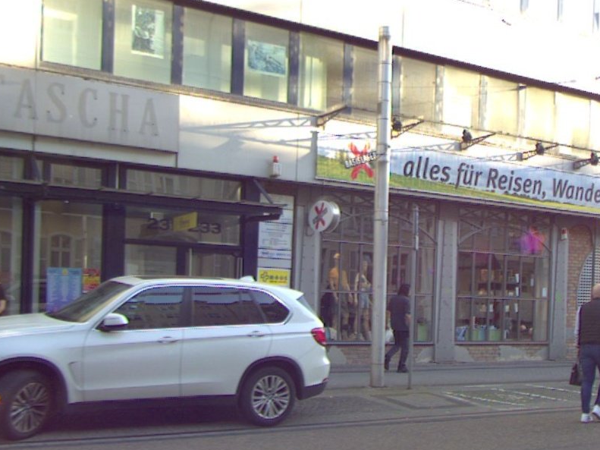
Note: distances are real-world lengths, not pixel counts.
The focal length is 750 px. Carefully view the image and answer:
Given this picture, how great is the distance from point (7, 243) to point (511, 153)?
1144 cm

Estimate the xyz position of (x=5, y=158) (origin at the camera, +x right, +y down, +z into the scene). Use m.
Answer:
(-5.10, -1.09, 13.16)

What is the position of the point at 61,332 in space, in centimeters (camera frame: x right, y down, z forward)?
(-257, 112, 799)

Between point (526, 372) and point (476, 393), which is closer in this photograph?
point (476, 393)

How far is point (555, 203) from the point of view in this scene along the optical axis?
18.7 m

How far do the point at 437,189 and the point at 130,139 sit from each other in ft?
23.0

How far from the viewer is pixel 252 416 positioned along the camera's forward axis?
9.03 meters

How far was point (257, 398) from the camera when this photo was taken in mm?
9057

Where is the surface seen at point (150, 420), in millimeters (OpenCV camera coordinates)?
(-1759, 2193, 8601)

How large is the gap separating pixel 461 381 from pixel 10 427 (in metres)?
7.81

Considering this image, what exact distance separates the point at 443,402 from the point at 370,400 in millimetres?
1122

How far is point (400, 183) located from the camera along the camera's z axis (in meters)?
16.4

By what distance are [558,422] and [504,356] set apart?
28.5ft

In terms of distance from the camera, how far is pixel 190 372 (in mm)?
8589

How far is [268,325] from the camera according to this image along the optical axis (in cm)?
920

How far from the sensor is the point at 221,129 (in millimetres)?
14420

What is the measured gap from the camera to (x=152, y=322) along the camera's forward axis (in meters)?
8.47

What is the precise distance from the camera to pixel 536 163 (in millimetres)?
18346

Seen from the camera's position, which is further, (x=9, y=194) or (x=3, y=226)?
(x=3, y=226)

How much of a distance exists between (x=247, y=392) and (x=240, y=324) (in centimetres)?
82

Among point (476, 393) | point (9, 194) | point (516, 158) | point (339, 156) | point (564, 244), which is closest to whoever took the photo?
point (476, 393)

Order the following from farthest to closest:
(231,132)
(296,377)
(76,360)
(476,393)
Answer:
(231,132) > (476,393) > (296,377) > (76,360)

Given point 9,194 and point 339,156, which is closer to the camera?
point 9,194
